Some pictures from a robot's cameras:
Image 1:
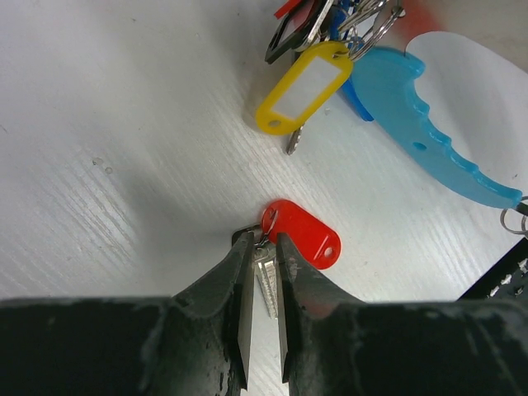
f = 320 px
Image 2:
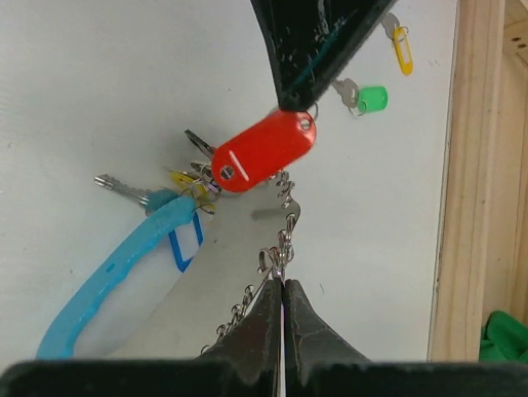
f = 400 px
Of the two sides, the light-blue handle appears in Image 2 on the left.
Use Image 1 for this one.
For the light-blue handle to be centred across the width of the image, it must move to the left.
